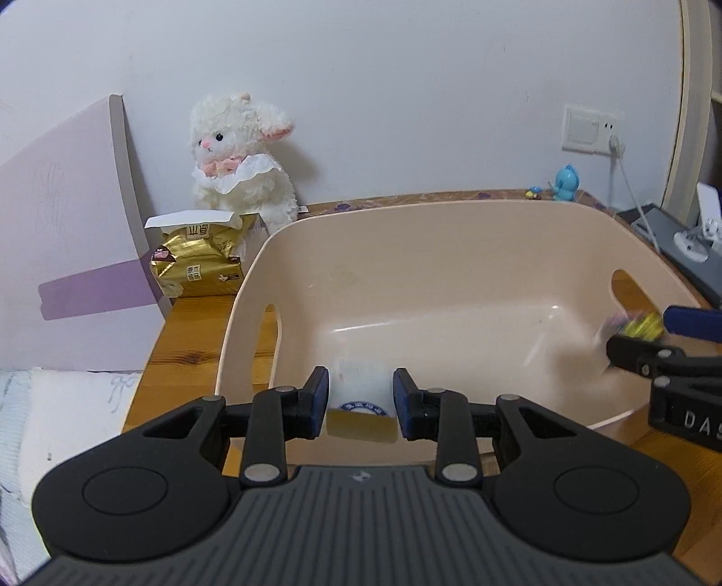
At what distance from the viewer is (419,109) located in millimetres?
486

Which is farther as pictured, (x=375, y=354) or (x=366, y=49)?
(x=366, y=49)

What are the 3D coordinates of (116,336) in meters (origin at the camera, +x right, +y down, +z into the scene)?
(-0.511, 0.089, 0.562)

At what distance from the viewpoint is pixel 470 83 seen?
1.501ft

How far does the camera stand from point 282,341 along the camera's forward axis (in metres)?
0.250

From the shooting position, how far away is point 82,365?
1.959 ft

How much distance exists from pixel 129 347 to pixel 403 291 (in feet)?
1.975

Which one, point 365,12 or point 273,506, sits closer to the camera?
point 273,506

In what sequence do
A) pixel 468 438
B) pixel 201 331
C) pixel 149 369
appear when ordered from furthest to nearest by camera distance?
1. pixel 201 331
2. pixel 149 369
3. pixel 468 438

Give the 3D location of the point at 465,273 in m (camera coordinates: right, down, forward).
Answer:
(0.097, -0.018, 0.306)

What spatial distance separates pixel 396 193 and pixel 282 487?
1.874 ft

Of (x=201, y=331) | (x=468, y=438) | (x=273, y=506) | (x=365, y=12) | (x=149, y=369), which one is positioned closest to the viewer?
(x=273, y=506)

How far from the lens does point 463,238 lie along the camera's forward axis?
0.285 m

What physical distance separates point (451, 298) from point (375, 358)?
0.096 m

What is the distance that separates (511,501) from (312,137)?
0.552 metres

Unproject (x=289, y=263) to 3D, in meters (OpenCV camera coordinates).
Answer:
(-0.059, -0.024, 0.268)

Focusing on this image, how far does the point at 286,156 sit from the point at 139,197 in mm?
302

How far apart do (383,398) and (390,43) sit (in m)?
0.511

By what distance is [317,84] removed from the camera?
1.472 ft

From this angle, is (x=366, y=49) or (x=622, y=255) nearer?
(x=622, y=255)

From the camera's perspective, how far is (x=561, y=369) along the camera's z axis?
0.260 m

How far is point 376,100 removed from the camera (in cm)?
47.3

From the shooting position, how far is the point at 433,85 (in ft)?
1.509
